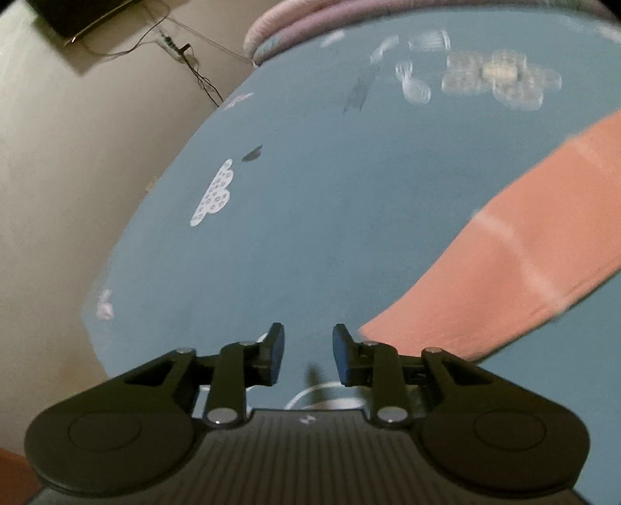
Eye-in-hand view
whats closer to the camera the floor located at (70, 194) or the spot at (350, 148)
spot at (350, 148)
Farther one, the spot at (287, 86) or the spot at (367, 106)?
spot at (287, 86)
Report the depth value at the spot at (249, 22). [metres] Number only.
1.323
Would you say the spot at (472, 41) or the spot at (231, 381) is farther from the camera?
spot at (472, 41)
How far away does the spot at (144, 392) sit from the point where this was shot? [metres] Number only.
0.062
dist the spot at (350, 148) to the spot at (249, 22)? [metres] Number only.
1.776
